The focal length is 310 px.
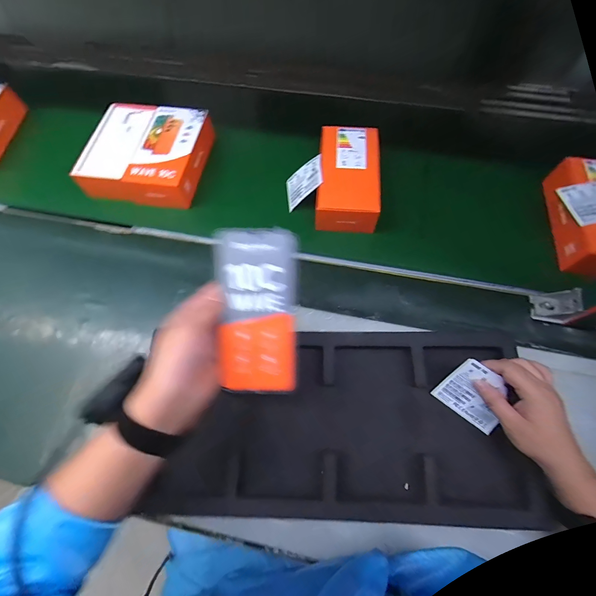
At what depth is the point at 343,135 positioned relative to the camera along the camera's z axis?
543 mm

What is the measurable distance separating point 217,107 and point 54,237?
144.6cm

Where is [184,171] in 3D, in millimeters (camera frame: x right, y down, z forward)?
(-192, -214, 515)

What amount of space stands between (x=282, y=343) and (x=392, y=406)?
0.179m

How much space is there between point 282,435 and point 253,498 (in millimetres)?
76

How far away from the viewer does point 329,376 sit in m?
0.406

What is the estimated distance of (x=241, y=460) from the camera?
0.380 m

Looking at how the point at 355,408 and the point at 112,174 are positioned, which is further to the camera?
the point at 112,174

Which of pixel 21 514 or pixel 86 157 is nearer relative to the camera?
pixel 21 514

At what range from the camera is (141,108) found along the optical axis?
0.600 m

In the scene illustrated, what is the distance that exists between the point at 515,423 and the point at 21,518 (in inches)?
18.29

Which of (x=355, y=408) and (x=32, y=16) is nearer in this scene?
(x=355, y=408)

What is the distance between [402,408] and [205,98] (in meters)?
1.802

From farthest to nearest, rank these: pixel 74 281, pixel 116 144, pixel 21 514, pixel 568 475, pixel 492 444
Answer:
pixel 116 144 > pixel 74 281 > pixel 492 444 > pixel 568 475 > pixel 21 514

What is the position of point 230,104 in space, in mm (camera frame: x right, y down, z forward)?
(-354, -1020, 1606)

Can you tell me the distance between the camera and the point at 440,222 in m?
0.810

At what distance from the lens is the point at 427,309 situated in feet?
1.486

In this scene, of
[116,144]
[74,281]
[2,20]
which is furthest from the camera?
[2,20]

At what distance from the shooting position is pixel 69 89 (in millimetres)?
1429

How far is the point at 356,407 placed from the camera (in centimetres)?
39.7

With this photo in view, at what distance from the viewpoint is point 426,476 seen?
356 mm

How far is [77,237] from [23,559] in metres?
0.459

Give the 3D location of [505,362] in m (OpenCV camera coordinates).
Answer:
(0.239, 0.075, 0.352)
